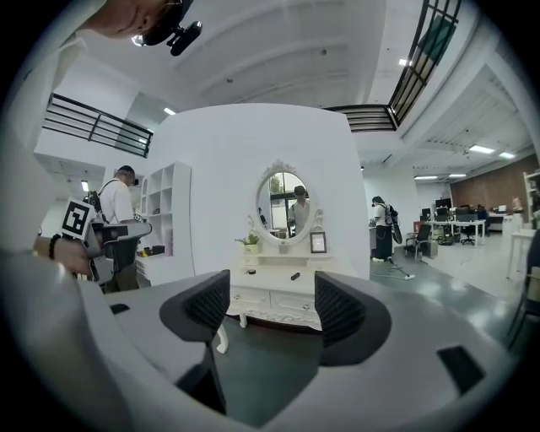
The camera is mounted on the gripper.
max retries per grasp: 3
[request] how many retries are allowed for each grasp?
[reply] up to 3 retries are allowed per grasp.
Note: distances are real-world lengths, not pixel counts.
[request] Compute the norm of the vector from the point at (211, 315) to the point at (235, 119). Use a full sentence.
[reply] The distance from the point at (211, 315) to the point at (235, 119) is 1.76 meters.
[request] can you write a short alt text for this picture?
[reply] wrist-camera view of a gripper facing a white dressing table in a bright, open workspace.
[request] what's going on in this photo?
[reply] a gripper with dark ridged jaws points at a white vanity with a mirror, a small plant and a picture frame, while people stand around in a large room with desks further back.
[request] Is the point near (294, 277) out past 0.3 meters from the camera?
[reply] yes
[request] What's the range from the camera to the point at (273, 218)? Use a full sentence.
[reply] Seen from the camera, the point at (273, 218) lies at a depth of 1.11 meters.
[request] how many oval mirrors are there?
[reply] there's one oval mirror.
